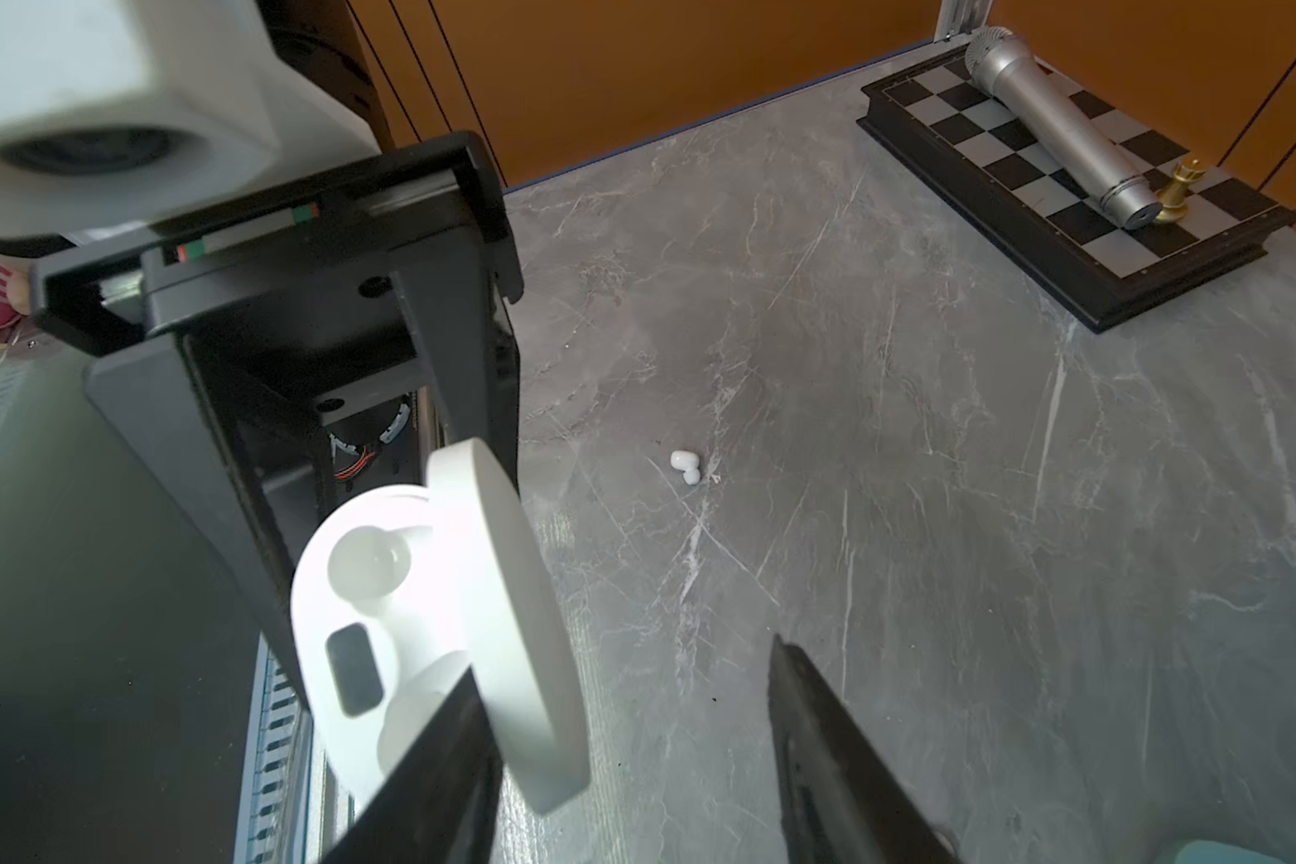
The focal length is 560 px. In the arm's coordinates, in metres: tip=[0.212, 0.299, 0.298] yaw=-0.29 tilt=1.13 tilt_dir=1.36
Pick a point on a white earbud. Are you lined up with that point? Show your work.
White earbud: pixel (686, 463)
Going straight down, the gripper lands at: (720, 780)
Error right in the picture ≈ -0.010 m
Error up in the picture ≈ 0.178 m
Picture right, in the arm's axes = (cos(yaw), sin(yaw)) = (cos(-0.29), sin(-0.29)) = (0.958, -0.286)
Picture up, in the arm's axes = (-sin(yaw), cos(yaw)) = (0.286, 0.958)
Move = error right × picture right + error up × picture up = -0.010 × (0.958, -0.286) + 0.178 × (0.286, 0.958) = (0.041, 0.173) m
Target = tip + move = (0.212, 0.299) + (0.041, 0.173) = (0.253, 0.472) m
Length of the move = √(0.041² + 0.173²) = 0.178 m
Lined up (within 0.02 m)? 0.178 ≥ 0.02, so no
